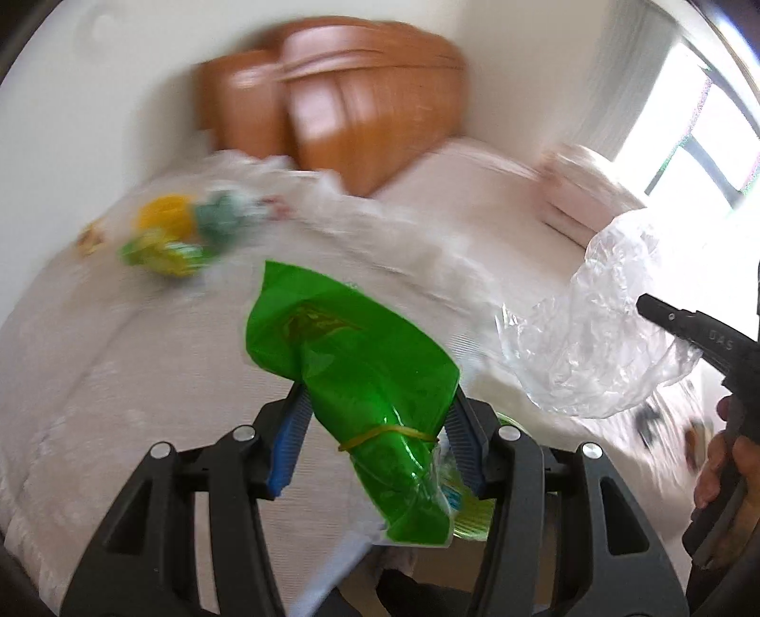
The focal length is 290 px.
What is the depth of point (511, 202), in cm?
108.8
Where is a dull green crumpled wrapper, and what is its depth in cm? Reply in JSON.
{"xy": [221, 216], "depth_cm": 28.9}
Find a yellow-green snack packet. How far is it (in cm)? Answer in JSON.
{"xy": [162, 254], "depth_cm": 24.5}
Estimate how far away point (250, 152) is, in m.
0.457
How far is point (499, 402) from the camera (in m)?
0.596
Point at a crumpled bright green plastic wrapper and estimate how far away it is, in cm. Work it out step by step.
Location: (352, 370)
Edges: (323, 427), (436, 342)
Apparent size = √((436 - 323)² + (427 - 342)²) = 141 px
Actual size ≈ 5.0 cm
Depth = focal length · actual size / apparent size = 290 · 5.0 / 141 = 10.3 cm
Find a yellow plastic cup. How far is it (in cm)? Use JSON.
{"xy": [166, 214], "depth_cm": 27.1}
